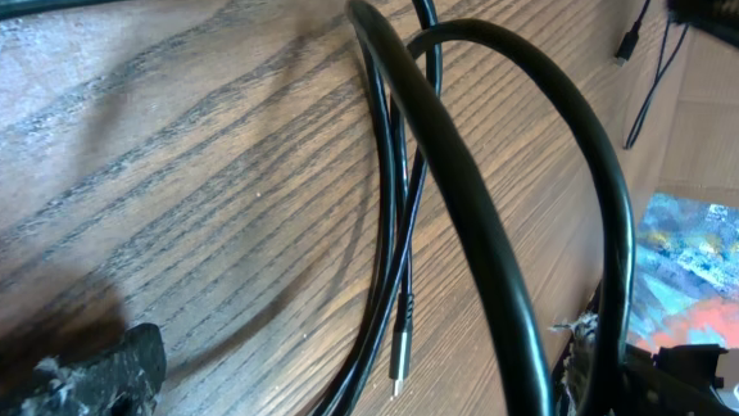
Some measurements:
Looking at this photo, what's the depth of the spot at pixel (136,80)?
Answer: 8.9 cm
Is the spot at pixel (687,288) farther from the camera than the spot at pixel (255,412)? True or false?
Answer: true
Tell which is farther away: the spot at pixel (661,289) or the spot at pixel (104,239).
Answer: the spot at pixel (661,289)
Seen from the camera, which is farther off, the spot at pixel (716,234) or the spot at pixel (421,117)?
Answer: the spot at pixel (716,234)
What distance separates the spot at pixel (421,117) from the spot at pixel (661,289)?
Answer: 121.0 cm
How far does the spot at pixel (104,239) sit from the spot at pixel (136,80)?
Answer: 3.6 cm
